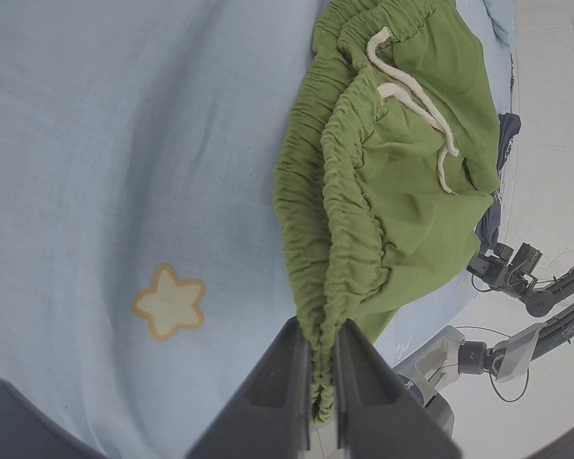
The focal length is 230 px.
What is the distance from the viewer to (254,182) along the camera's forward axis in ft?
0.363

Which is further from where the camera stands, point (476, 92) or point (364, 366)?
point (476, 92)

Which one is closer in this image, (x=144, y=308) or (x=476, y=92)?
(x=144, y=308)

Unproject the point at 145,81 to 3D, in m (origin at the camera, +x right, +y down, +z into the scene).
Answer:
(-0.054, -0.052, 0.069)

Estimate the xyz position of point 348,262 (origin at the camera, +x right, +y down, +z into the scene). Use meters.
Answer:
(0.024, 0.013, 0.090)

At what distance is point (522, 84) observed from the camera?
0.583 metres

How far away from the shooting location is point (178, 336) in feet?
0.347

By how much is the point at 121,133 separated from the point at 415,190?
0.171 m

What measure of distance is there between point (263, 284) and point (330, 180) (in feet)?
0.224

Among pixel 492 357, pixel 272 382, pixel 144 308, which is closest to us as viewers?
pixel 272 382

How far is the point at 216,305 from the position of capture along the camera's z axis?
115mm

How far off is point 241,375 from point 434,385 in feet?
1.629

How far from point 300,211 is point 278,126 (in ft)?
0.147

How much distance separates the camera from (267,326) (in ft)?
0.449

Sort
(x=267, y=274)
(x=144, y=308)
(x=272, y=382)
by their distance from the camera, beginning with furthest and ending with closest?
(x=267, y=274), (x=144, y=308), (x=272, y=382)

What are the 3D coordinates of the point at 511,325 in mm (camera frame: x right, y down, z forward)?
(838, 411, 619)

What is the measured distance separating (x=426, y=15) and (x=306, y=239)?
16.7 cm

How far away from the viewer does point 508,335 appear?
0.621 metres

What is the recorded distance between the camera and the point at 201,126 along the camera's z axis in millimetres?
89

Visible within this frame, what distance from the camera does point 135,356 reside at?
9.4cm

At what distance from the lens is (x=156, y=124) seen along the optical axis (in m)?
0.077

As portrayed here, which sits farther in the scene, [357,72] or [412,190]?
[412,190]

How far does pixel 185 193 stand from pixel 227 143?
28mm
